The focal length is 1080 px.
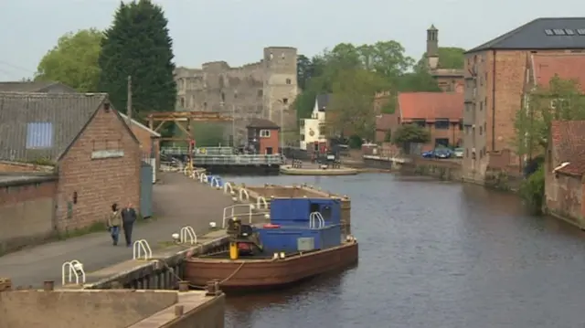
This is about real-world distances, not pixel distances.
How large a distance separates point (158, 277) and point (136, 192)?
1071 centimetres

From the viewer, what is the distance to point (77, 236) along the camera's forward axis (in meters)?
34.3

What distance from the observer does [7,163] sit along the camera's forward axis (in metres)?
35.2

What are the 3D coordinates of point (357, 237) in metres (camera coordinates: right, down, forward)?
(2.82, 3.15, 46.53)

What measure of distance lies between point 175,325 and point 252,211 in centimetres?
2345

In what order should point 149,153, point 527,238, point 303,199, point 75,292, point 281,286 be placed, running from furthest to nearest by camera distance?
1. point 149,153
2. point 527,238
3. point 303,199
4. point 281,286
5. point 75,292

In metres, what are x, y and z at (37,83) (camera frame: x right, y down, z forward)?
(-16.62, -5.25, 70.44)

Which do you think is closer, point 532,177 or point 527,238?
point 527,238

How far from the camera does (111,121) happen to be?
37.2m

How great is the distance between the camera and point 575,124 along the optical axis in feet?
191

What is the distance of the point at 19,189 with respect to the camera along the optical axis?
102 ft

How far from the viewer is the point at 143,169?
41375 millimetres

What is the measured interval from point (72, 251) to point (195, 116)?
42.0 m

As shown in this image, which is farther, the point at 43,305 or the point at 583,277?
the point at 583,277

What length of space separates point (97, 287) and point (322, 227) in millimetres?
13166

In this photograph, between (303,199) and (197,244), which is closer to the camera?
(197,244)

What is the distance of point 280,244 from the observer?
34.2m

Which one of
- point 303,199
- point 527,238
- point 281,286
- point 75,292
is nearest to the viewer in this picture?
point 75,292

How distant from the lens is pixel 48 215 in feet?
108

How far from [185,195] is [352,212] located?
10.6m

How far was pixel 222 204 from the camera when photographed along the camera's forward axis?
47312 mm

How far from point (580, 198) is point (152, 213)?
68.2 ft

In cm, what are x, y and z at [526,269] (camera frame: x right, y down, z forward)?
(810, 363, 3728)
